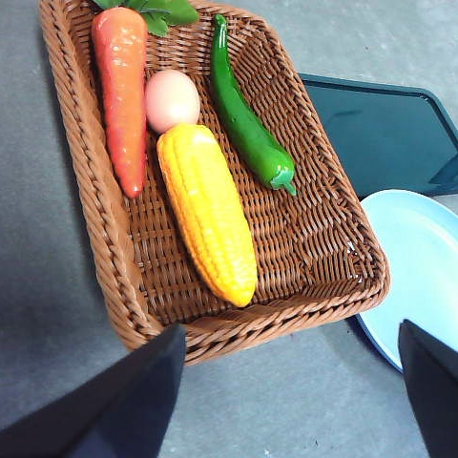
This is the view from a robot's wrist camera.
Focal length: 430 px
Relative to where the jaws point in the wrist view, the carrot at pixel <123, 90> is fifty-five millimetres up.
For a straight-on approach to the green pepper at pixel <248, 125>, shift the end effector thirty-nine millimetres left and twenty-five millimetres up.
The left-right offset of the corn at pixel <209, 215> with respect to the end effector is fifty-six millimetres left.
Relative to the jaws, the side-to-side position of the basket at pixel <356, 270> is forty-seven millimetres right.
